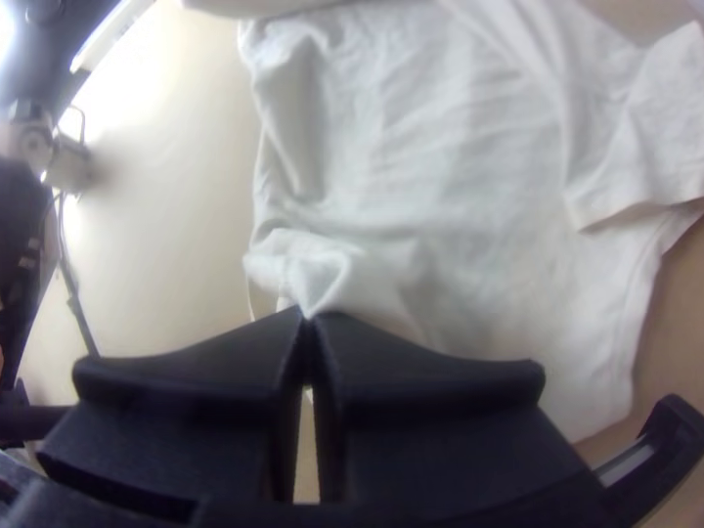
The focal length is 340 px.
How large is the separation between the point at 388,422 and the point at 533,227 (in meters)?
0.178

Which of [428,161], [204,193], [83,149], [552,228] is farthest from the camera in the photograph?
[83,149]

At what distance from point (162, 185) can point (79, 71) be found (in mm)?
521

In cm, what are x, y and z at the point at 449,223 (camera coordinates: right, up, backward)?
(5.9, 2.3, -19.6)

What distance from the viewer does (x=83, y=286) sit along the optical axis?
0.291 metres

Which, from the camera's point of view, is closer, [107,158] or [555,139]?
[555,139]

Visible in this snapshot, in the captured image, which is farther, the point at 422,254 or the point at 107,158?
the point at 107,158

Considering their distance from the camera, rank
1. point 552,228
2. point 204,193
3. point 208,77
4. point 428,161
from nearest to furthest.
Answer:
point 552,228 → point 428,161 → point 204,193 → point 208,77

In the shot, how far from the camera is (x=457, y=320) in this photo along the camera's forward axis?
0.607 ft

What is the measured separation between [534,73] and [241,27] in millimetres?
308

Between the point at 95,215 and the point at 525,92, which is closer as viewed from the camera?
the point at 525,92

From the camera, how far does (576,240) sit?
0.170m

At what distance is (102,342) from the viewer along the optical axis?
265 mm

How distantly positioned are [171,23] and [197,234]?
39.0 centimetres

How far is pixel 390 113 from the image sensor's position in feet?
0.724

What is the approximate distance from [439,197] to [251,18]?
28.0 cm

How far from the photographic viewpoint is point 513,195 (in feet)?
0.610

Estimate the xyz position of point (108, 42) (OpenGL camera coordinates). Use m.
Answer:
(-0.476, 0.431, -0.422)

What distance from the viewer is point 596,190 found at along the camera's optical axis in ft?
0.507

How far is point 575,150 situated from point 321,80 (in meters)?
0.203

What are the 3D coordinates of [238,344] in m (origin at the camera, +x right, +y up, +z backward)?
(-0.022, -0.017, -0.063)

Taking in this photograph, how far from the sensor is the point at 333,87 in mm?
240

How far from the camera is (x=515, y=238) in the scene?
0.182 m
